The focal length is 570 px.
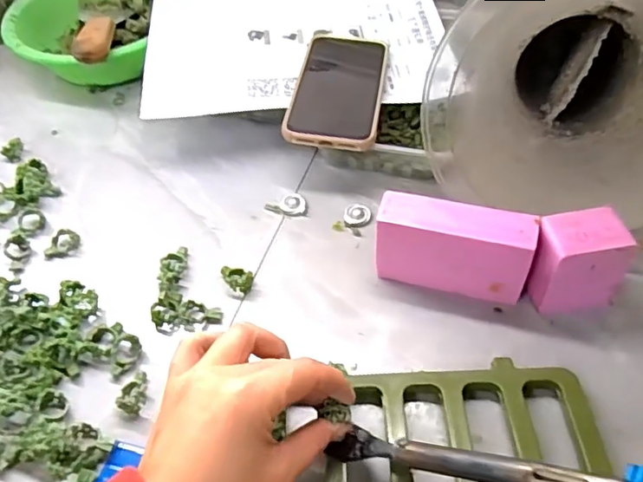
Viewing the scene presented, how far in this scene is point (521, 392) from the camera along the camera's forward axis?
365mm

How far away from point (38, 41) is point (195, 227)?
34.1 cm

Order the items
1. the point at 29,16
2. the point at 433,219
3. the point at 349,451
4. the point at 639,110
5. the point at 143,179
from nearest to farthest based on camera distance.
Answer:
the point at 349,451, the point at 433,219, the point at 639,110, the point at 143,179, the point at 29,16

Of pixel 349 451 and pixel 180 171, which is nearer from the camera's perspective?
pixel 349 451

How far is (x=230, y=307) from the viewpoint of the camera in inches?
17.36

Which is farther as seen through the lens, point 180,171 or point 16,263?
point 180,171

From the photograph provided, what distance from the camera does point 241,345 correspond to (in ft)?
1.06

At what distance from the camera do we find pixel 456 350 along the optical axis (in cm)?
40.4

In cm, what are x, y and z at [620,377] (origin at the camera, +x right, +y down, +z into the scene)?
(20.2, 9.2, 38.5)

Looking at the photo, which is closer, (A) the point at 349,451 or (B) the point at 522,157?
(A) the point at 349,451

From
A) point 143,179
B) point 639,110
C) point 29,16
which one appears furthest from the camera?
point 29,16

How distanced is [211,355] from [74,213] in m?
0.27

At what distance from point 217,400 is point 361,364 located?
151 mm

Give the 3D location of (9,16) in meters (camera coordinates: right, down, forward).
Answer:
(-0.344, -0.247, 0.627)

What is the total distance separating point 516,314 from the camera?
42.4 centimetres

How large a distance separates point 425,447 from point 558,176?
10.28 inches

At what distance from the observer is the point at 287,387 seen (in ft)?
0.95

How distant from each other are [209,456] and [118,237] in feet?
0.93

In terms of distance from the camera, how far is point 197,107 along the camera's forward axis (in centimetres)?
51.9

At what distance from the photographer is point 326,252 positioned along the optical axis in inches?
18.56

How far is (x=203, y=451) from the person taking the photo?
265 millimetres

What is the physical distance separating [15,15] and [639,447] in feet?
2.34

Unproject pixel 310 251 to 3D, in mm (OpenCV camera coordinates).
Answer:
(-9, 9, 473)
